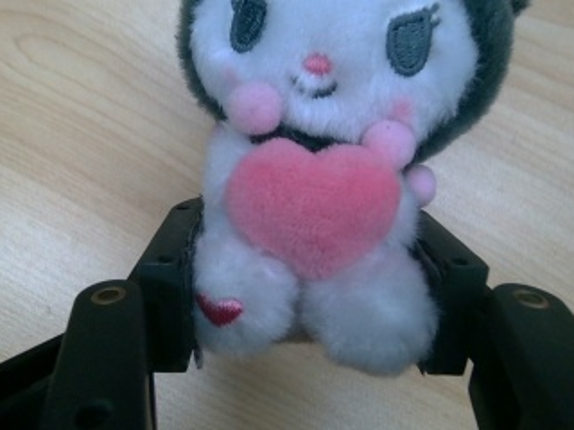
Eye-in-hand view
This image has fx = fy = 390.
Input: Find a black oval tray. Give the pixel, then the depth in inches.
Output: not visible
Input: How far back from the lens is the spot at x=504, y=169 in inches?
Output: 6.3 in
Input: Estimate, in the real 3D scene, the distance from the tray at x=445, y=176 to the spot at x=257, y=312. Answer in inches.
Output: can't see any tray
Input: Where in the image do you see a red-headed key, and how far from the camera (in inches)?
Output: not in frame
Input: Give a pixel on a small plush toy, and its distance along the optical axis in inches.
Output: x=323, y=180, 2.4 in
